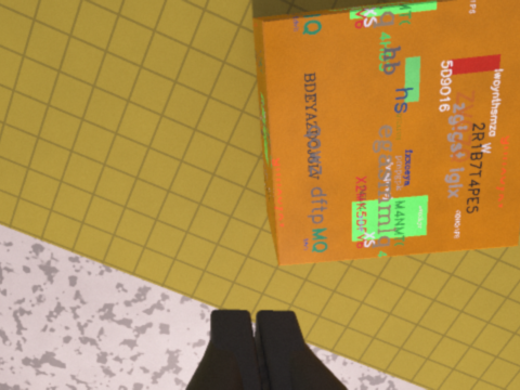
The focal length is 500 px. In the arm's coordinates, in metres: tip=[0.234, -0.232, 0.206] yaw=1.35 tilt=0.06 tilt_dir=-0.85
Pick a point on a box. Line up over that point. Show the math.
Box: pixel (397, 126)
Where the gripper would land: (230, 101)
Offset right in the image ≈ 0.082 m
Offset up in the image ≈ 0.003 m
Image right, in the arm's axes = (cos(yaw), sin(yaw)) = (cos(1.35), sin(1.35)) = (0.219, 0.976)
Image up, in the arm's axes = (-sin(yaw), cos(yaw)) = (-0.976, 0.219)
Move = offset right * image right + offset up * image up = 0.082 * (0.219, 0.976) + 0.003 * (-0.976, 0.219) = (0.015, 0.081) m
Target = tip + move = (0.234, -0.232) + (0.015, 0.081) = (0.249, -0.151) m
Distance to move = sqrt(0.015^2 + 0.081^2) = 0.082 m
Lined up before moving (within 0.02 m)? 0.082 >= 0.02, so no
